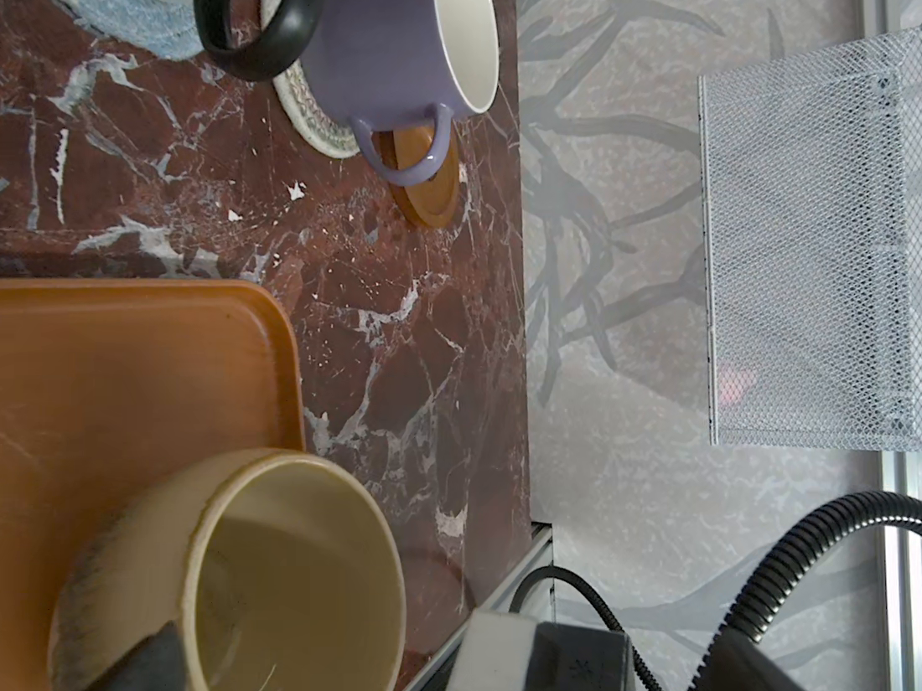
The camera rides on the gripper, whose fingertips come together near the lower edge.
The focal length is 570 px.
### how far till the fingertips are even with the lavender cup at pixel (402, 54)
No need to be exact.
Roughly 25 cm ahead of the tips.

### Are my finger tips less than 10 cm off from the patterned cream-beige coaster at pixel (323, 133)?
No

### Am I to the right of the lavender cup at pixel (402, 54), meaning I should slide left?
Yes

